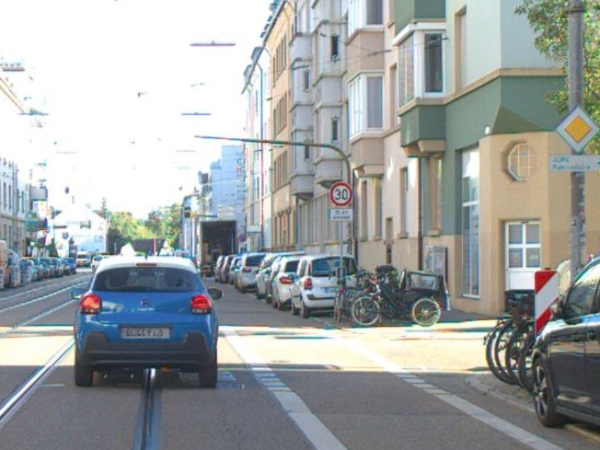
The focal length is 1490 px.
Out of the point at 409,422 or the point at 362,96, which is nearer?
the point at 409,422

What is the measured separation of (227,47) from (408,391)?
1483 inches

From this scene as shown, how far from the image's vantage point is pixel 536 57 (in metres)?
33.6

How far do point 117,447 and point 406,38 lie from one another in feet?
99.5

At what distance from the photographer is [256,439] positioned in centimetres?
1243

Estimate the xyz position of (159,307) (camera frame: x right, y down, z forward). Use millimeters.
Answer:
(-1571, 884, 16577)

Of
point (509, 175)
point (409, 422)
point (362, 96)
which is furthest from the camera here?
point (362, 96)

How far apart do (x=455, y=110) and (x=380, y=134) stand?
1205 cm

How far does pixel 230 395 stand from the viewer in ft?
53.8

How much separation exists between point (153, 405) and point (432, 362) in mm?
7076

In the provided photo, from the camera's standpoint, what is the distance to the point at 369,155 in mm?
50605

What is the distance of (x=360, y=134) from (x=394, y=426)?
37.5 meters

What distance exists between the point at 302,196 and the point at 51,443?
6231 centimetres

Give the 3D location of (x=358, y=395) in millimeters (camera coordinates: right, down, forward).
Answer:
(640, 1806, 16558)

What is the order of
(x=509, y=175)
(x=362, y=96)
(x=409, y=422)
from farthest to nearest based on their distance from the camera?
(x=362, y=96) > (x=509, y=175) > (x=409, y=422)

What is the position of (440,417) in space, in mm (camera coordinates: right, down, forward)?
(1371, 1806, 14750)

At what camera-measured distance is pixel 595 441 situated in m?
13.2

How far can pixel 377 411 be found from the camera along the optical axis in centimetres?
1512

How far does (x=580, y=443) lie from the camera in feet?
42.6

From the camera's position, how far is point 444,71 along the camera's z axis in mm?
39912

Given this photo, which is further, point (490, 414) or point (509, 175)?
point (509, 175)

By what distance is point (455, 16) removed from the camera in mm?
38636
